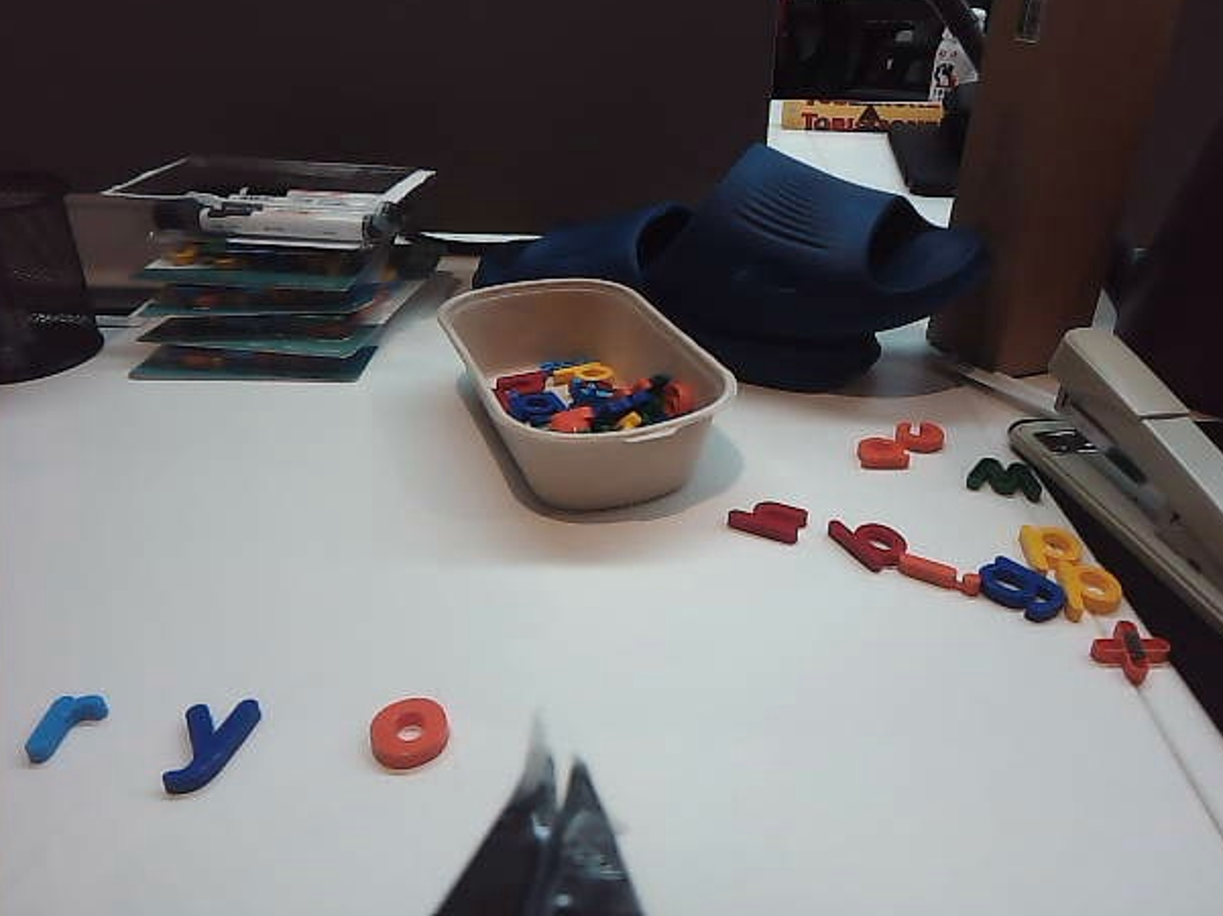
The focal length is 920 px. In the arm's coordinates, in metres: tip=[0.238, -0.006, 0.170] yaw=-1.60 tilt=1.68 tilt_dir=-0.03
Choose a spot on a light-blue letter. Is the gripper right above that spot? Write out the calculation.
Light-blue letter: pixel (66, 723)
Where the gripper would land: below the picture
Offset right in the picture ≈ -0.182 m
Offset up in the picture ≈ 0.156 m
Picture right, in the arm's axes = (cos(yaw), sin(yaw)) = (cos(-1.60), sin(-1.60)) = (-0.029, -1.000)
Picture up, in the arm's axes = (-sin(yaw), cos(yaw)) = (1.000, -0.029)
Move = offset right · picture right + offset up · picture up = -0.182 · (-0.029, -1.000) + 0.156 · (1.000, -0.029) = (0.161, 0.177) m
New position = tip + move = (0.238, -0.006) + (0.161, 0.177) = (0.399, 0.171) m
Distance to move = √(0.161² + 0.177²) = 0.239 m
Lined up (within 0.02 m)? 0.239 ≥ 0.02, so no
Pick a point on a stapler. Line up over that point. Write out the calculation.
Stapler: pixel (1175, 456)
Where the gripper would land: below the picture
Offset right in the picture ≈ 0.216 m
Offset up in the picture ≈ 0.267 m
Picture right, in the arm's axes = (cos(yaw), sin(yaw)) = (cos(-1.60), sin(-1.60)) = (-0.029, -1.000)
Picture up, in the arm's axes = (-sin(yaw), cos(yaw)) = (1.000, -0.029)
Move = offset right · picture right + offset up · picture up = 0.216 · (-0.029, -1.000) + 0.267 · (1.000, -0.029) = (0.261, -0.224) m
New position = tip + move = (0.238, -0.006) + (0.261, -0.224) = (0.499, -0.230) m
Distance to move = √(0.261² + (-0.224)²) = 0.344 m
Lined up already (within 0.02 m)? 0.344 ≥ 0.02, so no
